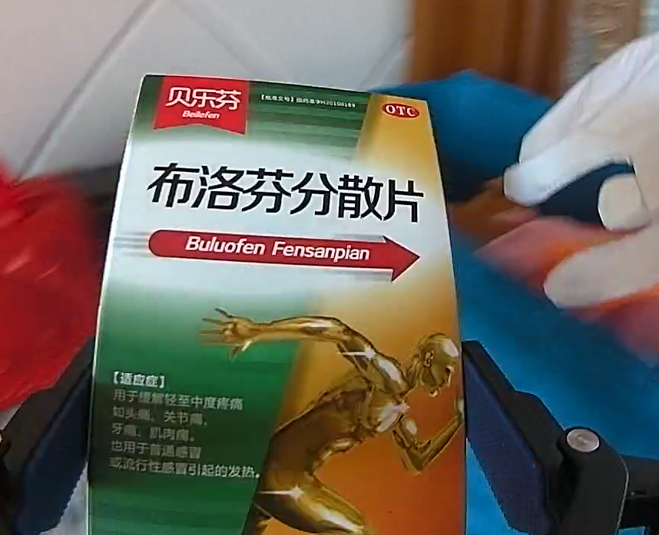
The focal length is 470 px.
less depth (the point at 530,372 vs the point at 50,408):
the point at 50,408
less depth (the point at 269,60 vs the point at 416,203):
the point at 416,203
less depth (the point at 455,31 vs the point at 221,497):
the point at 221,497
distance the point at 416,203 to the point at 516,436:
63 mm
the point at 221,497 to the point at 530,372 dist:
161 mm
the point at 516,436 depth (from camera):
82 mm
the point at 50,408 to the point at 269,60 dist:
692 mm
